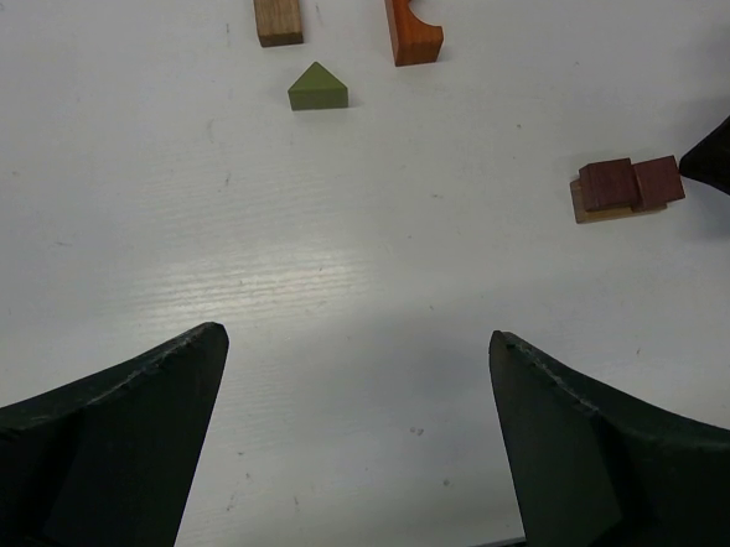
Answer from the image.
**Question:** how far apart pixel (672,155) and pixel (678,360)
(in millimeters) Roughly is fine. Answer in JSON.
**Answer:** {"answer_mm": 147}

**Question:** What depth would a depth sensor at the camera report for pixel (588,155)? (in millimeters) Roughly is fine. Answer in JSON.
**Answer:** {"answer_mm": 343}

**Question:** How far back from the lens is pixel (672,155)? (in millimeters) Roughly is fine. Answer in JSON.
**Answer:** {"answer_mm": 345}

